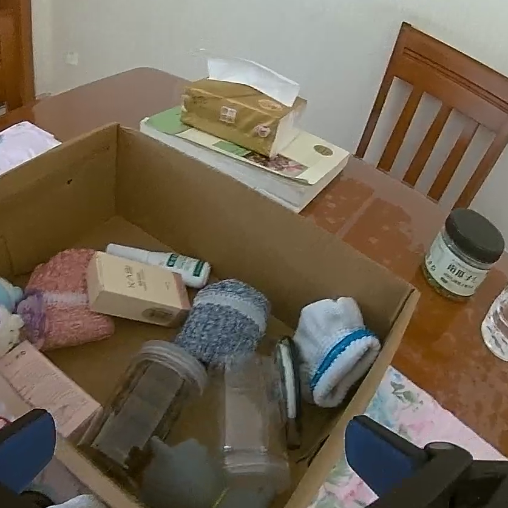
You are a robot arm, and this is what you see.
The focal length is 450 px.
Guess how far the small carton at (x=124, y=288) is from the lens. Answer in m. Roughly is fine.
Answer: 0.32 meters.
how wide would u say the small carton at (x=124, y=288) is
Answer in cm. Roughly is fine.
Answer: 5 centimeters.
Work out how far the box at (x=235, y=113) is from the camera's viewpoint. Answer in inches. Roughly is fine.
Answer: 20 inches.
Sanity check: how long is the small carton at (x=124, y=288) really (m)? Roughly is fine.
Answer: 0.08 meters.
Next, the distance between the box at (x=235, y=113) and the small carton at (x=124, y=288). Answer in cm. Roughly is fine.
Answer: 29 centimeters.
